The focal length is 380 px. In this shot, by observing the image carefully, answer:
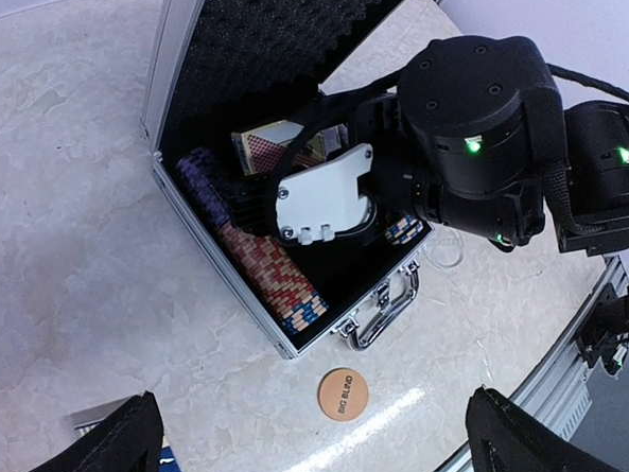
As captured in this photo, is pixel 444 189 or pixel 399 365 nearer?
pixel 444 189

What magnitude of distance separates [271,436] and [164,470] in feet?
0.304

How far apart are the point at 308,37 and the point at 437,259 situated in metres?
0.270

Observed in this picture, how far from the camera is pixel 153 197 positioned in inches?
12.51

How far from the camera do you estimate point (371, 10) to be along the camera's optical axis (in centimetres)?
28.6

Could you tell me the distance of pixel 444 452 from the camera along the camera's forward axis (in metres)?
0.326

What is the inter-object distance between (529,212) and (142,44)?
0.435 metres

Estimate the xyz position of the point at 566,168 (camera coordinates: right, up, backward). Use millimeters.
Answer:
(119, 32, -147)

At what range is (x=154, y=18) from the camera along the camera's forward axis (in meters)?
0.397

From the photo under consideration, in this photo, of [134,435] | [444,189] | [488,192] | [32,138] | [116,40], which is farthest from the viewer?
[116,40]

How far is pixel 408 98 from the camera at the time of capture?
0.510 feet

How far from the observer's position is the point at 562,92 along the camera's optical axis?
61.6 cm

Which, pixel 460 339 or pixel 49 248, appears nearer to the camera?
pixel 49 248

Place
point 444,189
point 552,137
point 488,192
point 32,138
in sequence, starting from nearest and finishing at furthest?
point 552,137 → point 488,192 → point 444,189 → point 32,138

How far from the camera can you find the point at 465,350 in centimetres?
38.1

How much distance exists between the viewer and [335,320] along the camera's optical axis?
304 mm

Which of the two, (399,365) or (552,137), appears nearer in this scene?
(552,137)

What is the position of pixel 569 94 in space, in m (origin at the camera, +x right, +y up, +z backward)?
(0.521, 0.286, -0.606)

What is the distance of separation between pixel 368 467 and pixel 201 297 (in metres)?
0.215

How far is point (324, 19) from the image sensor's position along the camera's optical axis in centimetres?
26.6

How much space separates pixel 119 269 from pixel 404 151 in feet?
0.789

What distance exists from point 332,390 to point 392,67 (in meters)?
0.461

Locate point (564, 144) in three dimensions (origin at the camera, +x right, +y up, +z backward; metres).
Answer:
(0.113, 0.041, -0.139)
